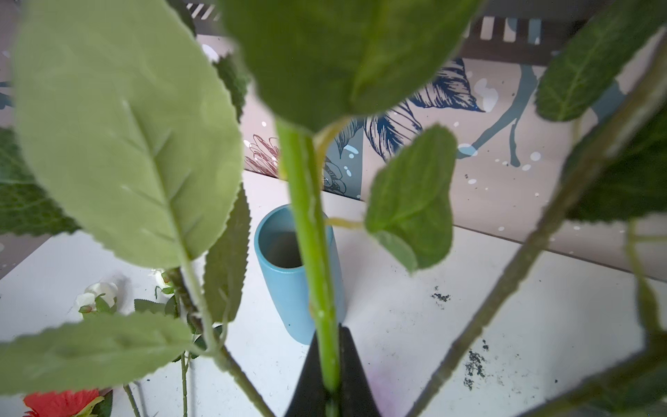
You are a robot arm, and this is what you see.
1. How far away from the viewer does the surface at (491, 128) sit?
~334 mm
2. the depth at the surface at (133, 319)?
~68 mm
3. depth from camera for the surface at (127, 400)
~322 mm
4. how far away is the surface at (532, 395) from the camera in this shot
~302 mm
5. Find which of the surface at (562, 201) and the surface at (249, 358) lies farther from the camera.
The surface at (249, 358)
